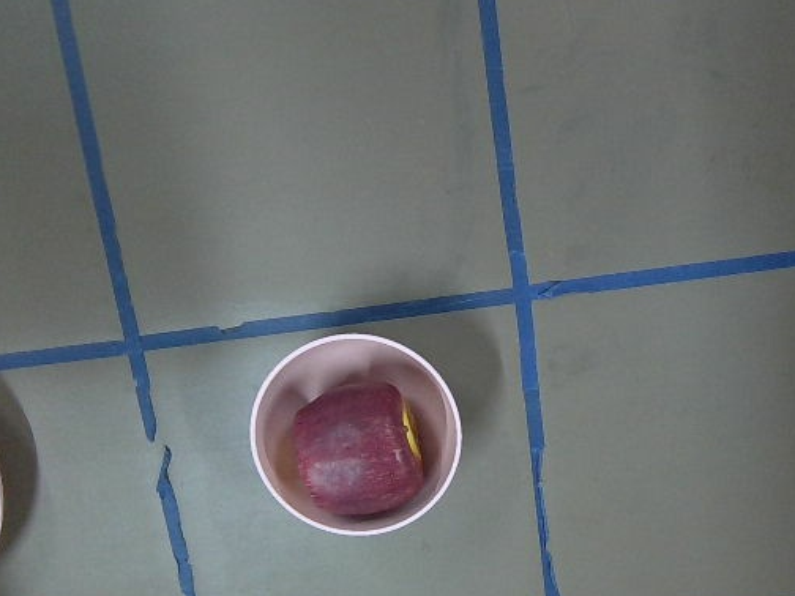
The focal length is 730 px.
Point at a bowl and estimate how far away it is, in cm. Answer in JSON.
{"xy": [322, 365], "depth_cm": 45.8}
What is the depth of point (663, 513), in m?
0.48
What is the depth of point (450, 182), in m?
0.44
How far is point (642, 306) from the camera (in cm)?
45.3
